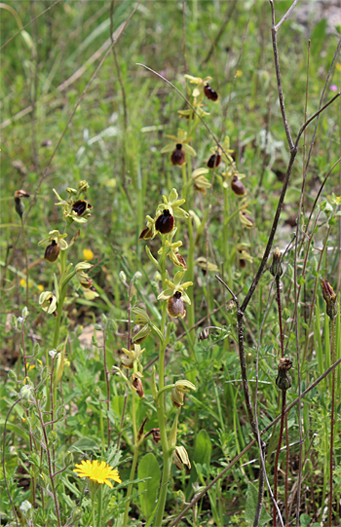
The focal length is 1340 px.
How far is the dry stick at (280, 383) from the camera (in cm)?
72.2
